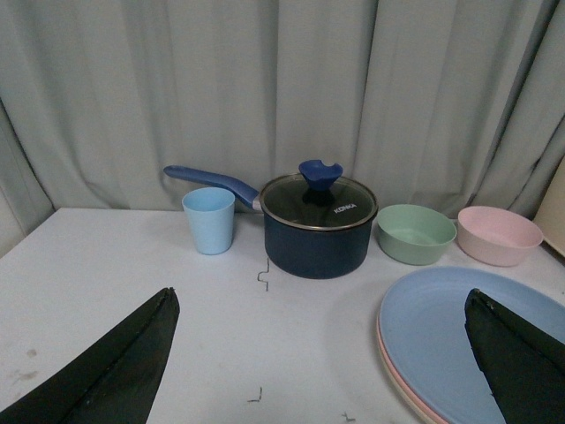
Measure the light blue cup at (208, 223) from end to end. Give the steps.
Real size: about 10.3 cm
Edges: (208, 187), (208, 253)
Apparent size = 253 - 187 = 66 px
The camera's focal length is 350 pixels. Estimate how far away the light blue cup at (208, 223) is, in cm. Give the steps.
Depth = focal length * real size / apparent size = 350 * 10.3 / 66 = 54.6 cm
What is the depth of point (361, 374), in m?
0.366
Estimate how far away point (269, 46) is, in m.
0.481
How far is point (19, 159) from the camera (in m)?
0.564
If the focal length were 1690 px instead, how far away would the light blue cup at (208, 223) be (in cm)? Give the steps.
Depth = focal length * real size / apparent size = 1690 * 10.3 / 66 = 263.7 cm
